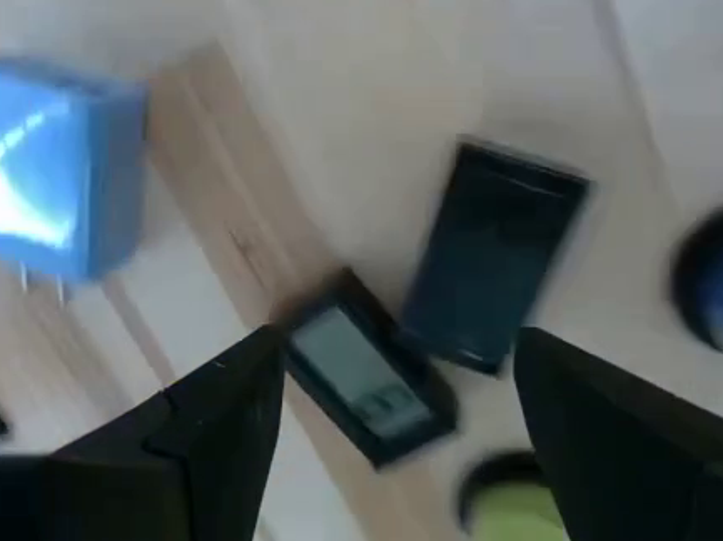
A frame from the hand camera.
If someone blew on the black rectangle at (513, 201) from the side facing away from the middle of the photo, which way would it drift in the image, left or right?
Left.
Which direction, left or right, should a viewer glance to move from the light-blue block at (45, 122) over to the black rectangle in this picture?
Right.
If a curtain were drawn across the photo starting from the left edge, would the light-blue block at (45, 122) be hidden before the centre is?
Yes.
